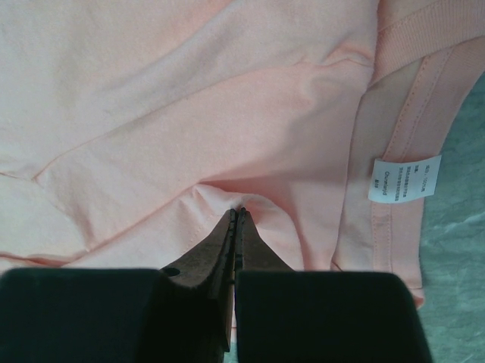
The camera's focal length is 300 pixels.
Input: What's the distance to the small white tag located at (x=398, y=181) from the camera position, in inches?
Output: 6.3
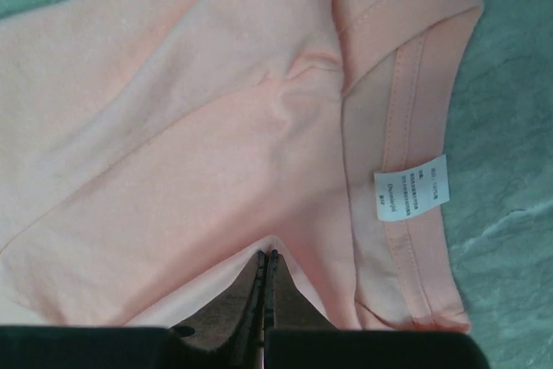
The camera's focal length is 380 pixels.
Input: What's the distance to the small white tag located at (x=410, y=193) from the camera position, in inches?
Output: 7.0
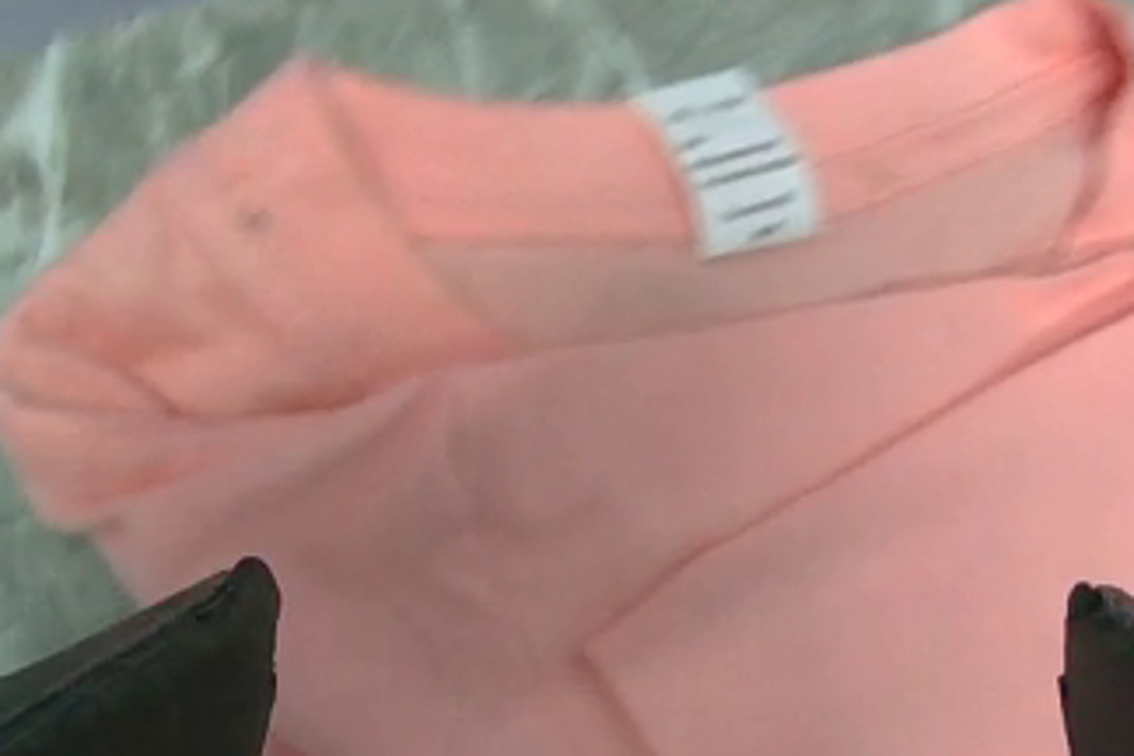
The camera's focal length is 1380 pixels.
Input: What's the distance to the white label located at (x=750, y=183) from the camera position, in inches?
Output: 10.0
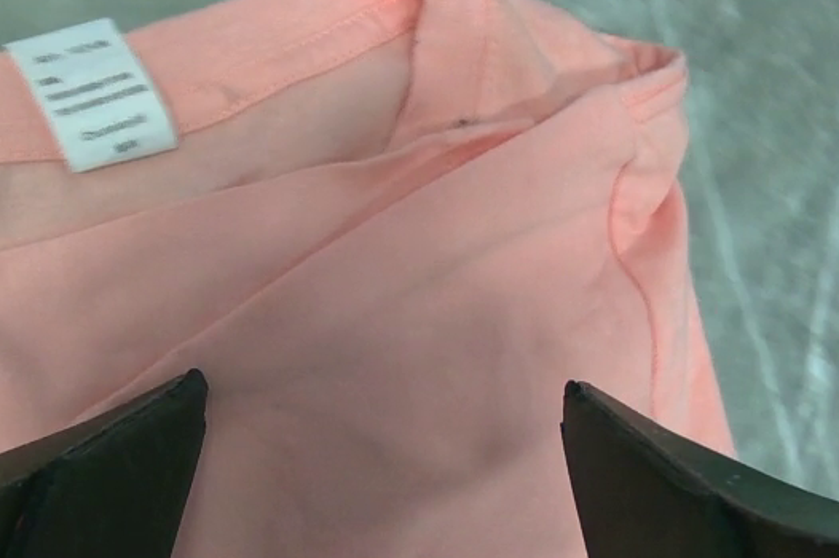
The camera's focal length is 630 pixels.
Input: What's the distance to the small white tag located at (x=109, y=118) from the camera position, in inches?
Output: 5.7
